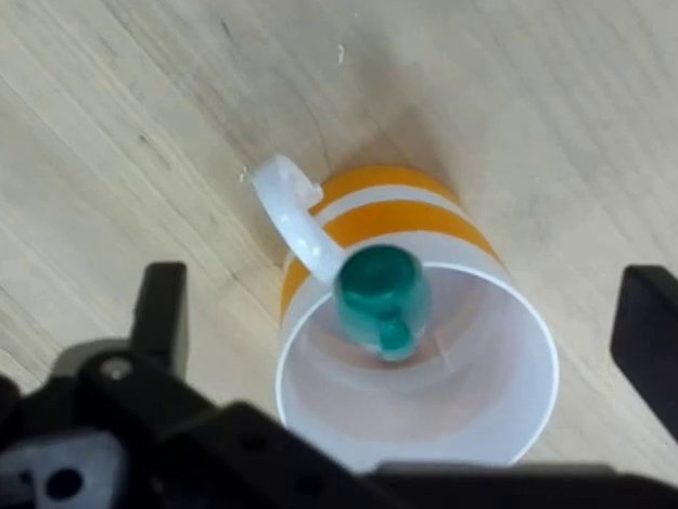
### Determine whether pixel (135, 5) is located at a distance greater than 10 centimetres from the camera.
Yes

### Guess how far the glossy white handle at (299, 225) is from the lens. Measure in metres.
0.197 metres

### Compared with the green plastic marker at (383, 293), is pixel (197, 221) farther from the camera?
Yes

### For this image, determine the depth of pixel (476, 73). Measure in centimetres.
26.1 centimetres

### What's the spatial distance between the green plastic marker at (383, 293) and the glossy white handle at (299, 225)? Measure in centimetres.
5.2 centimetres

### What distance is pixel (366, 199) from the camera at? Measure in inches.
9.5 inches

